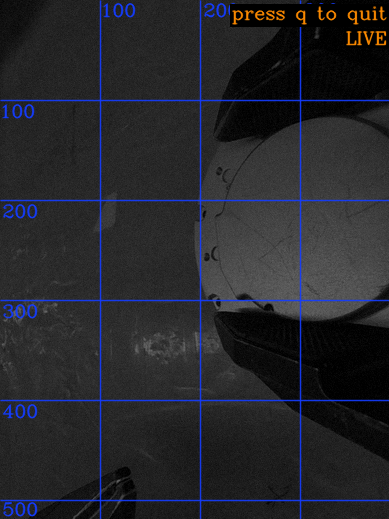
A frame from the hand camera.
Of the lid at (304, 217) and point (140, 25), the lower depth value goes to the lid at (304, 217).
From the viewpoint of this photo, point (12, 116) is 38.4 cm away.
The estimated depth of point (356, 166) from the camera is 7.1 cm.
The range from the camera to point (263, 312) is 9.4 cm.
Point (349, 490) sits 11.4 cm from the camera.
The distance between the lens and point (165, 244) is 18.5 cm.
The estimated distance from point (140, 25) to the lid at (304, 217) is 22.4 cm.
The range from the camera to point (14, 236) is 33.9 cm.
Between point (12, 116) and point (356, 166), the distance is 43.6 cm.
